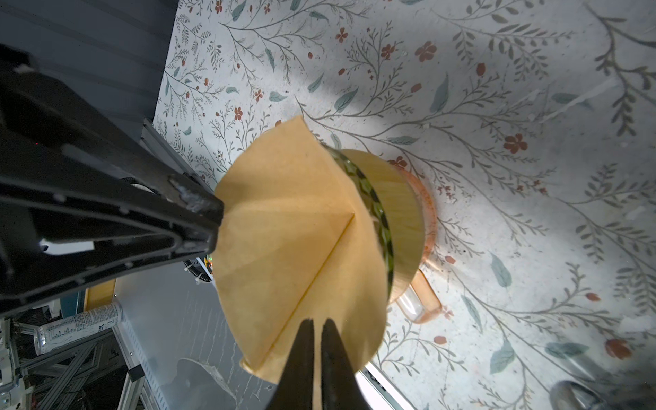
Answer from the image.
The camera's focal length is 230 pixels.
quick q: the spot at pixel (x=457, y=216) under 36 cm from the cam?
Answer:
yes
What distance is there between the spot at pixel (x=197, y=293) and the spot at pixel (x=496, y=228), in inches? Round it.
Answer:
18 in or so.
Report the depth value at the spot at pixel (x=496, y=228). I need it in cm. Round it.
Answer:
It's about 19 cm away.
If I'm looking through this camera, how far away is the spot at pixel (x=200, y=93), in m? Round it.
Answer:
It's roughly 0.38 m from the lens.
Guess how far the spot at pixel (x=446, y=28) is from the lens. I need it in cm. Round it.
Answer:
Its depth is about 20 cm.
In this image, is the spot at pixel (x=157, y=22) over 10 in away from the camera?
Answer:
yes
